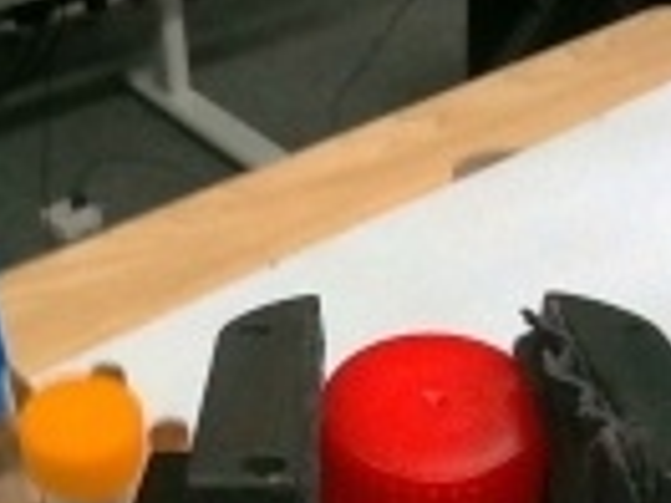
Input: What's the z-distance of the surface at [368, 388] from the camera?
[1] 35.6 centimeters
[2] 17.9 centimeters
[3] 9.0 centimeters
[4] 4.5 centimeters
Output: [3] 9.0 centimeters
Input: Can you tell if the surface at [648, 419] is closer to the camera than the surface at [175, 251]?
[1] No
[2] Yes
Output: [2] Yes
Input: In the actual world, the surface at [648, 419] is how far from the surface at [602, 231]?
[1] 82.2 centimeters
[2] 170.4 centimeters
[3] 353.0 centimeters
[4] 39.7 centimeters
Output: [4] 39.7 centimeters
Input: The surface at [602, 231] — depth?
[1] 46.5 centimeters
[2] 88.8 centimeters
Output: [1] 46.5 centimeters
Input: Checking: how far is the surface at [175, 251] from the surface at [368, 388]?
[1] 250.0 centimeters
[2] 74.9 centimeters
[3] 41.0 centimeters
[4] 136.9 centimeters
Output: [3] 41.0 centimeters
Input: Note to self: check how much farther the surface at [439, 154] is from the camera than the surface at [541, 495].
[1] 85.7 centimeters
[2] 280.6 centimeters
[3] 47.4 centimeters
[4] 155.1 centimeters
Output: [3] 47.4 centimeters
